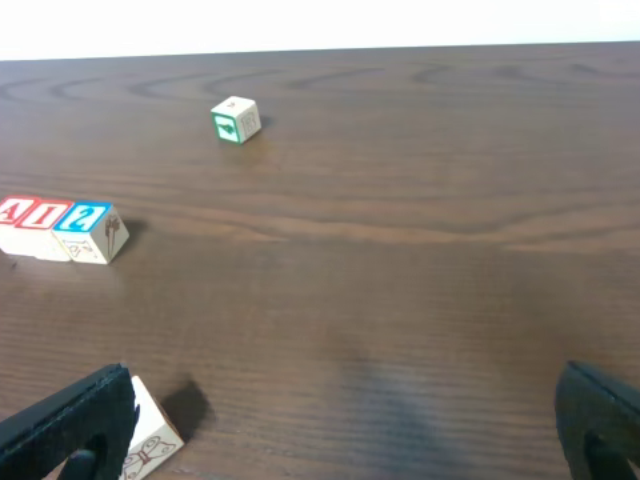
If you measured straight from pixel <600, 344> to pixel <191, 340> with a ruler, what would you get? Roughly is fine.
Approx. 22 centimetres.
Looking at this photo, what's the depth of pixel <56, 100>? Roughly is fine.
Approx. 52 centimetres.
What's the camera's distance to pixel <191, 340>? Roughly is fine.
Approx. 25 centimetres.
